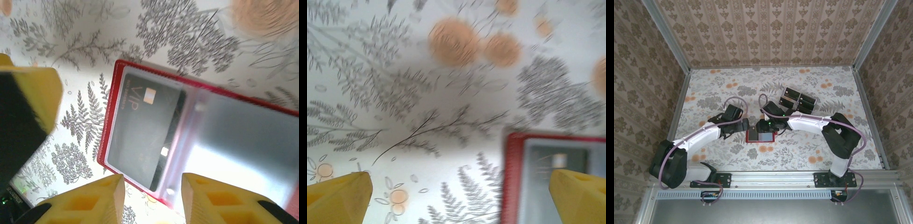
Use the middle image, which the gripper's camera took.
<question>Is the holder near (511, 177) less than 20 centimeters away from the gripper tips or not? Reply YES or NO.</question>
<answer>YES.</answer>
